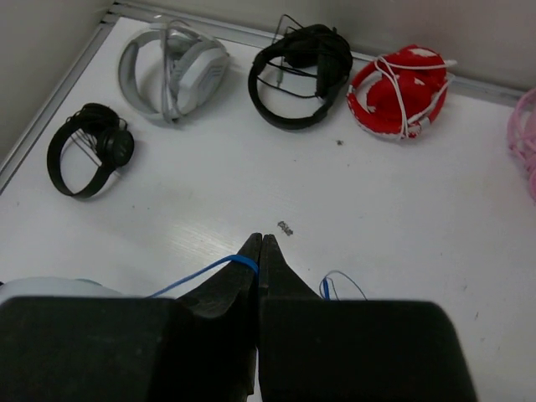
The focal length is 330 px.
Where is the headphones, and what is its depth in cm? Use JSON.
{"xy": [110, 141], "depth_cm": 54.7}
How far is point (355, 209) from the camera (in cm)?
50.1
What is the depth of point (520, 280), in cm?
43.2
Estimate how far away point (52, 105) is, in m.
0.70
